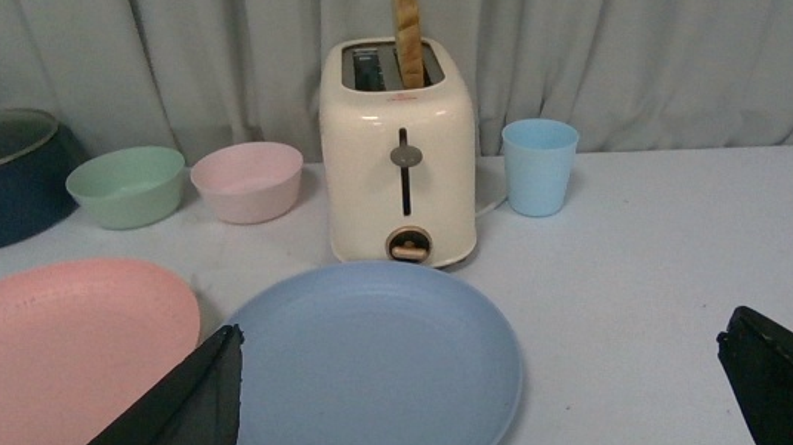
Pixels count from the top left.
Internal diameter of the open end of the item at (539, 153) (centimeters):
7
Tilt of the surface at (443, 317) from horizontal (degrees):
26
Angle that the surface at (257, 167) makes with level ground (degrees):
58
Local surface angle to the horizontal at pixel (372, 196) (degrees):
88
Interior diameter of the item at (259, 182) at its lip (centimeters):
11
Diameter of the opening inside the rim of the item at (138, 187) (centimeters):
11
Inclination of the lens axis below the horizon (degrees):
33
